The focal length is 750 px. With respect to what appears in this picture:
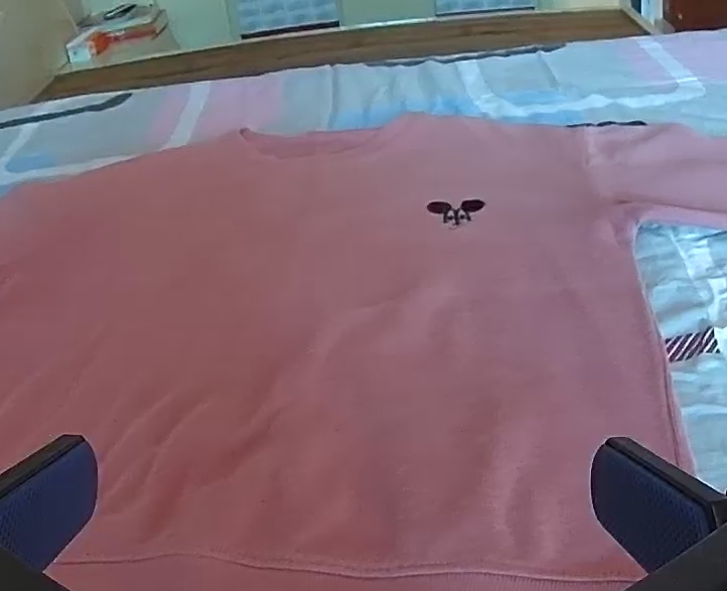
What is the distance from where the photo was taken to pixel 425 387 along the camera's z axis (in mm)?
422

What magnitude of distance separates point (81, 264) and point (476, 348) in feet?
1.102

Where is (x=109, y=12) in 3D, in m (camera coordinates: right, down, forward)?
(-0.999, -1.105, 2.686)

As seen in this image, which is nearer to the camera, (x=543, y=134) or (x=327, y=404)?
(x=327, y=404)

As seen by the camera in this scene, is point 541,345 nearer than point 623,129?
Yes

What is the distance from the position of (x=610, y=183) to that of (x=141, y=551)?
442mm

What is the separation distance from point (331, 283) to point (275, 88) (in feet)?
1.411

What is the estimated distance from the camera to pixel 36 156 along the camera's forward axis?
31.96 inches

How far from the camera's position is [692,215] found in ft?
1.697

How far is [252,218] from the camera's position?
608mm

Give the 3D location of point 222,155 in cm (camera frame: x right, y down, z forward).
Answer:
(-13.8, -13.6, 71.4)

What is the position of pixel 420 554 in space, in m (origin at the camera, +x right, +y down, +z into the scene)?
(0.026, 0.118, 0.328)

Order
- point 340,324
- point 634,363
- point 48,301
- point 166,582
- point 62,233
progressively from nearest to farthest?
point 166,582 < point 634,363 < point 340,324 < point 48,301 < point 62,233

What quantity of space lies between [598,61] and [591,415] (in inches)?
21.83

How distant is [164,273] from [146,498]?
227 mm

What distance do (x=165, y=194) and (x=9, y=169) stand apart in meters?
0.268

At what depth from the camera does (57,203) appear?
2.248 feet

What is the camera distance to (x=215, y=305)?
51.6 cm

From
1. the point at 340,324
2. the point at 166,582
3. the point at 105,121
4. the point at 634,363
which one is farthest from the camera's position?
the point at 105,121

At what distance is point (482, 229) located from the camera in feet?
1.811

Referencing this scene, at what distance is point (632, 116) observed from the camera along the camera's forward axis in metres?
0.680

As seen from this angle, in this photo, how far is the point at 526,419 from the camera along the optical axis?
0.391 m

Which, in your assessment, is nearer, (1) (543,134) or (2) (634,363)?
(2) (634,363)
